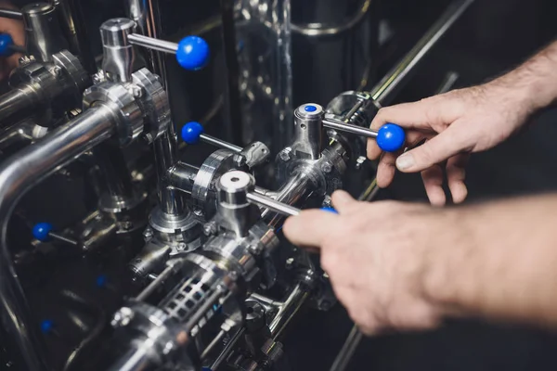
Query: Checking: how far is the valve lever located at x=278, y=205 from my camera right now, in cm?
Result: That's 99.9 centimeters.
